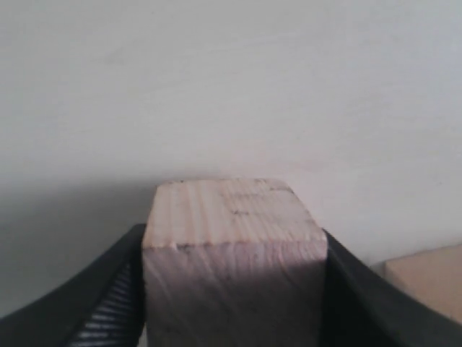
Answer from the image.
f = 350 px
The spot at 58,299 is 8.8 cm above the table.
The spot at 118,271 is 7.7 cm above the table.
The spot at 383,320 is 10.0 cm above the table.
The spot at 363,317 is 9.5 cm above the table.
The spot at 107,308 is 8.6 cm above the table.
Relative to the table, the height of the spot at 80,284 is 8.2 cm.
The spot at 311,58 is 0.0 cm above the table.
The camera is 15.2 cm above the table.
